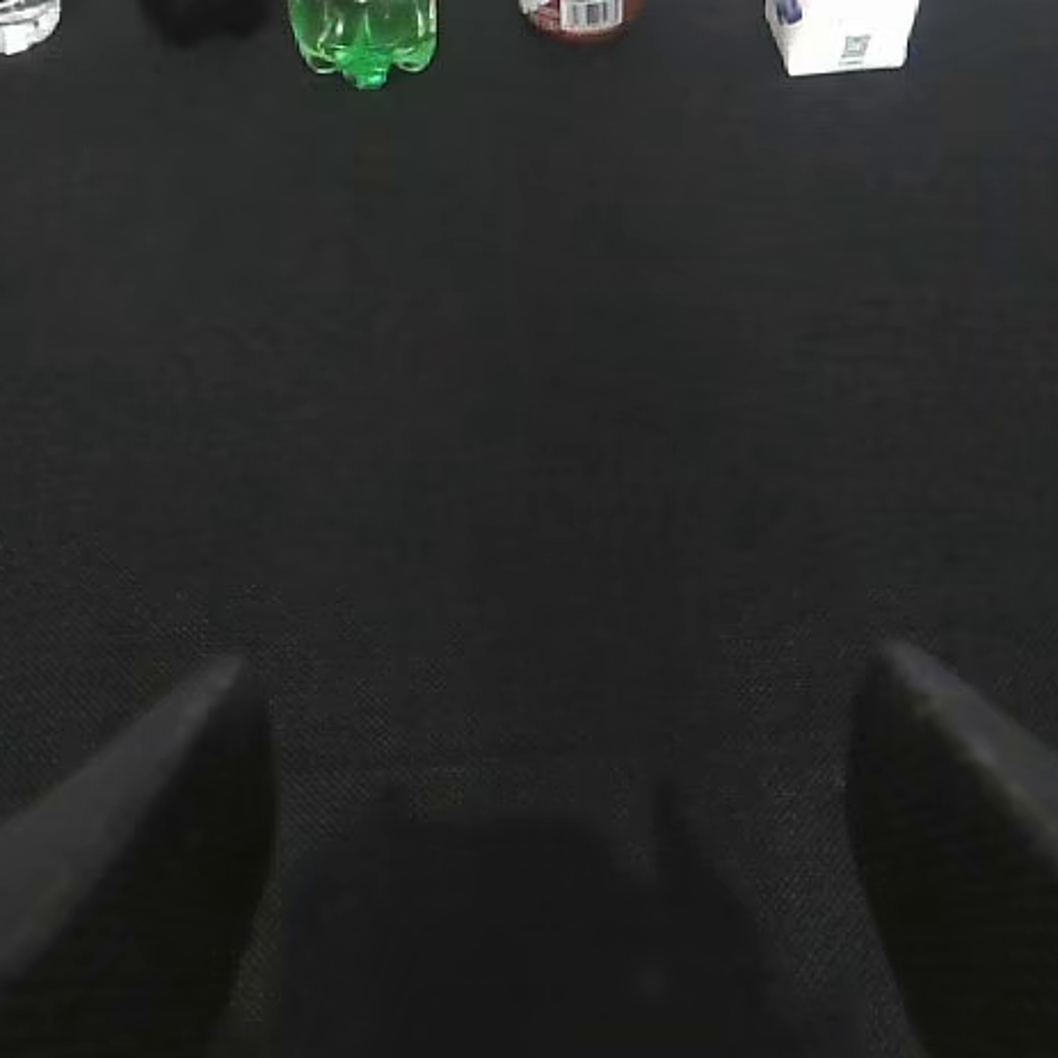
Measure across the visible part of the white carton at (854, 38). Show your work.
Physical size ~ 5.4 cm
Opposite edges: (773, 38), (910, 38)
Apparent size = 910 - 773 = 137 px
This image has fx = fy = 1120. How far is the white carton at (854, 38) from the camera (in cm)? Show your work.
Depth = focal length * physical size / apparent size = 1120 * 5.4 / 137 = 44.1 cm
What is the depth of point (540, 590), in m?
0.309
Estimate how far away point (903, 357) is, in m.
0.359
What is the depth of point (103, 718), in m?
0.287
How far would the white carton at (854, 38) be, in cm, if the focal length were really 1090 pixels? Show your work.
Depth = focal length * physical size / apparent size = 1090 * 5.4 / 137 = 43.0 cm
